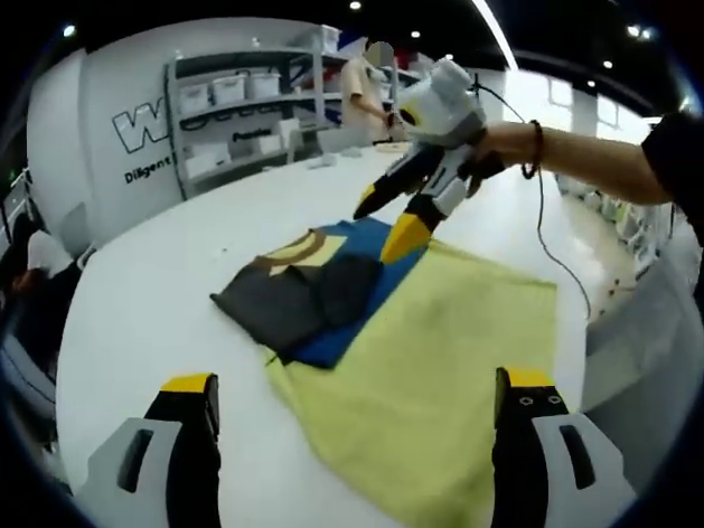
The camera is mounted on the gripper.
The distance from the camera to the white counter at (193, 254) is 413 millimetres.
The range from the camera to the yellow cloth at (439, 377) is 197 millimetres.
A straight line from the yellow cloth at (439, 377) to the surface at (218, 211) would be 678 millimetres long.
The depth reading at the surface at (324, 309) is 272 millimetres.
